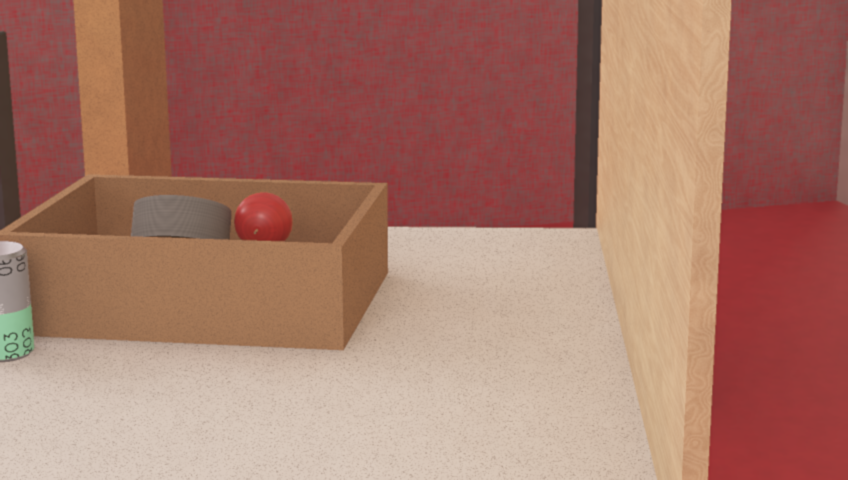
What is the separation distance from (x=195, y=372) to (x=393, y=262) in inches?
18.16

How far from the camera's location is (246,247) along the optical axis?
66.41 inches

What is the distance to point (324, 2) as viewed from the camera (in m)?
4.72

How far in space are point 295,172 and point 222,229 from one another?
307.5cm

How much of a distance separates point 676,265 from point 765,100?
13.557 feet

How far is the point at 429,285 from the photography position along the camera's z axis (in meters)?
1.94

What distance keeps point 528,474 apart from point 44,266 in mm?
651

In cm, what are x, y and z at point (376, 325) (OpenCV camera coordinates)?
(-5.6, 10.0, 179.2)

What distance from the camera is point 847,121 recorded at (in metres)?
5.30

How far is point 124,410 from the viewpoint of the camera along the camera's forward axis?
5.057 feet

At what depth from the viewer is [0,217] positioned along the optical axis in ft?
11.62

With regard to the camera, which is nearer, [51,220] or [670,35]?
[670,35]

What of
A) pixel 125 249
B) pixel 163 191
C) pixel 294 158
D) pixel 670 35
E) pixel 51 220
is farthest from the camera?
pixel 294 158

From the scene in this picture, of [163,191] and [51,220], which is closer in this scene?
[51,220]

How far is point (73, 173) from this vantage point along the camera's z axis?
15.223 ft

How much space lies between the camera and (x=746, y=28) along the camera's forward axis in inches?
202.31

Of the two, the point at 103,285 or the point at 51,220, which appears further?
the point at 51,220

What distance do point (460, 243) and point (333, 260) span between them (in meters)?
0.48

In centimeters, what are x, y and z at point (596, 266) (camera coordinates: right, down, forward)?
(22.8, 3.5, 202.0)

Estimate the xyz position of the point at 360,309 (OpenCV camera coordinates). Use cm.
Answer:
(-7.5, 8.2, 179.8)

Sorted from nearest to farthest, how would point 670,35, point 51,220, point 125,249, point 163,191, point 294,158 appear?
point 670,35
point 125,249
point 51,220
point 163,191
point 294,158

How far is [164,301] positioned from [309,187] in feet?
1.03

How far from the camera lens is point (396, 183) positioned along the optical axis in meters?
4.94
